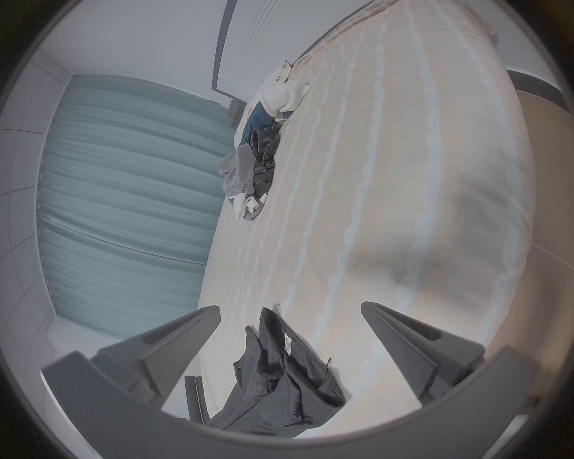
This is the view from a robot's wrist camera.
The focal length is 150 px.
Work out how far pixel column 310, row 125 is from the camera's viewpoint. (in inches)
About 12.2 inches from the camera.
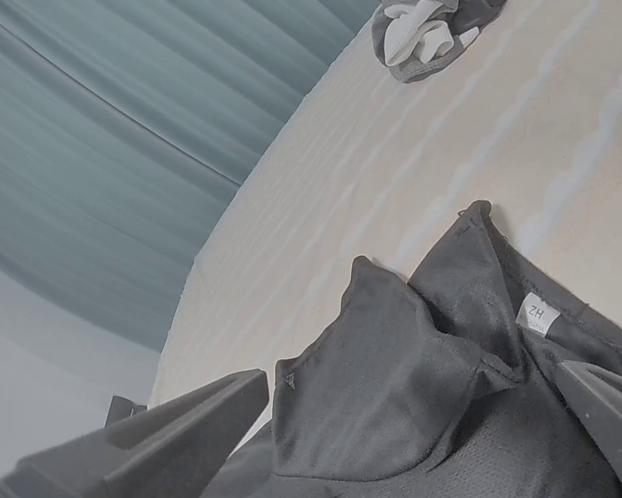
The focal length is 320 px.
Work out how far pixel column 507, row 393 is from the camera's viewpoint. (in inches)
About 4.0 inches from the camera.
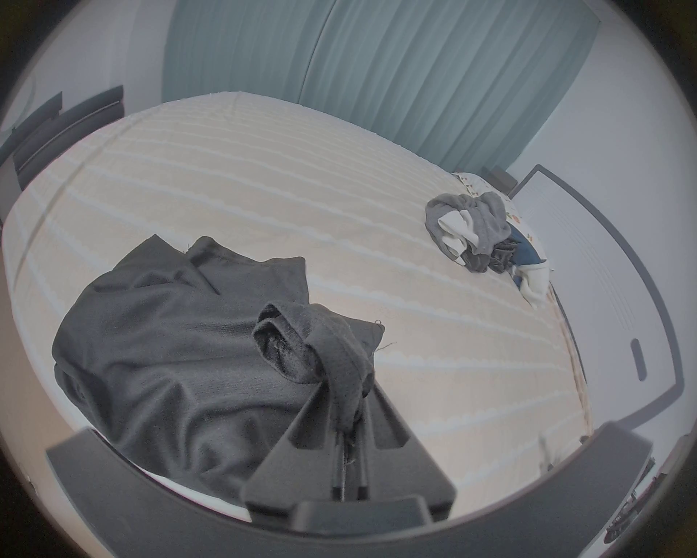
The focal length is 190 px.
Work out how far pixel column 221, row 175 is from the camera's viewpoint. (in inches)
About 10.4 inches from the camera.
